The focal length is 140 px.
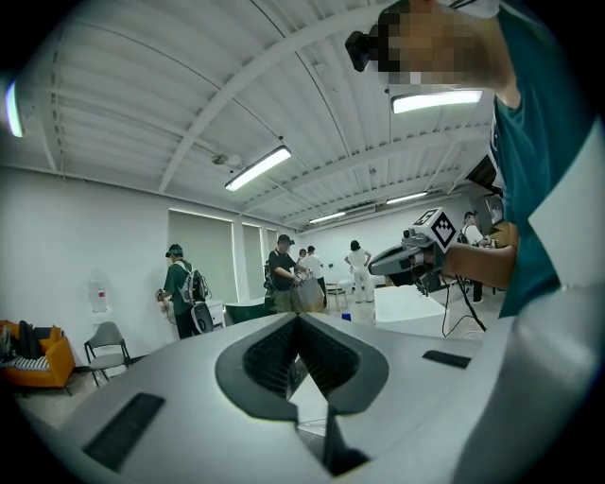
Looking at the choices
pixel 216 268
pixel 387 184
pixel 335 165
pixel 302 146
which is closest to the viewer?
pixel 302 146

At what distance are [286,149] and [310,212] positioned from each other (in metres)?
2.903

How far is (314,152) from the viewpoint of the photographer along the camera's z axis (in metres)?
2.055

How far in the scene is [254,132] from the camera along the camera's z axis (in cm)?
148.7

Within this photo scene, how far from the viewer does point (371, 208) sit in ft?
13.828

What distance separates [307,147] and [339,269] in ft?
13.832

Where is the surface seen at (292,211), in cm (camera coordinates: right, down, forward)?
(-26.2, -94.2, 439.9)

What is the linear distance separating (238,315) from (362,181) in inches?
157.98

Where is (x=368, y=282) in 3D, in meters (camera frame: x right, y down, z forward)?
(1.805, 1.102, 3.543)

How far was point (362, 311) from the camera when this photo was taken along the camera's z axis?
9.719ft

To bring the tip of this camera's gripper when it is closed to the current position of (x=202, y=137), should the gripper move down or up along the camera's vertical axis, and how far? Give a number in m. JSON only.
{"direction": "up", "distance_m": 1.354}

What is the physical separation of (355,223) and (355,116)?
3653 mm

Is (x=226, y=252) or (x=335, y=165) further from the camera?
(x=226, y=252)

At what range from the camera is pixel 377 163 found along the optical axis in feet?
7.928

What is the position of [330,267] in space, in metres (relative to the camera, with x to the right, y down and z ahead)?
(1.094, 0.962, 5.184)

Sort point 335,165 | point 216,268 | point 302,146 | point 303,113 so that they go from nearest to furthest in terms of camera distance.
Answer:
point 303,113 → point 302,146 → point 335,165 → point 216,268

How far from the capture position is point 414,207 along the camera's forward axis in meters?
3.823

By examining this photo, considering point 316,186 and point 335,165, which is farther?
point 316,186

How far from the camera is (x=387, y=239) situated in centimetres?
426.5

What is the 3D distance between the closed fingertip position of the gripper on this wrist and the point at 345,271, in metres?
5.306

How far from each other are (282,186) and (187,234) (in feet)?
6.914

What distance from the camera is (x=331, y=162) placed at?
232.9 cm

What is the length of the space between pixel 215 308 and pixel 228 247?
158.8cm

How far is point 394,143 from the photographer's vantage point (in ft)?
5.956

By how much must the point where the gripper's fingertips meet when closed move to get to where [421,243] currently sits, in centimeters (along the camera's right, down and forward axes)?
(25.3, -4.9, 14.6)

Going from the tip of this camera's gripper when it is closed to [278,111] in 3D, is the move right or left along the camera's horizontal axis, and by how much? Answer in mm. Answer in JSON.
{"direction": "left", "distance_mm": 258}

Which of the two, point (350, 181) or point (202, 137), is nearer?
point (202, 137)
